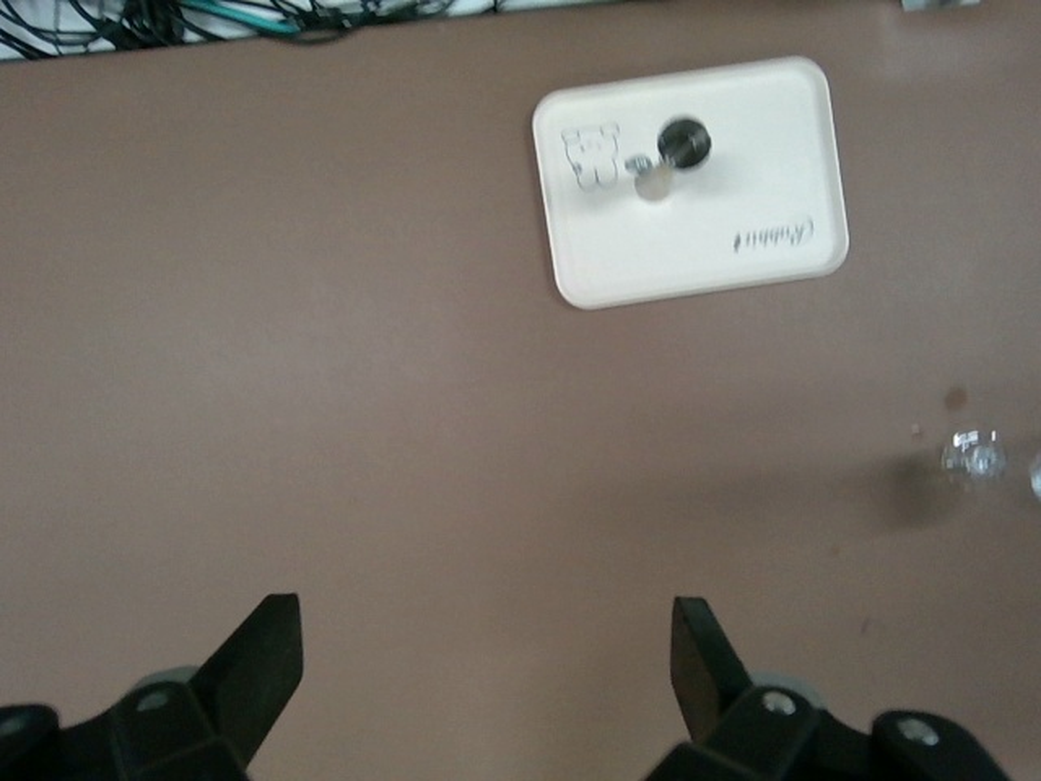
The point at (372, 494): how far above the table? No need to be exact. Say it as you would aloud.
Zero millimetres
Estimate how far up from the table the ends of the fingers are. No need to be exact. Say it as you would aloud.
Four hundred ninety-eight millimetres
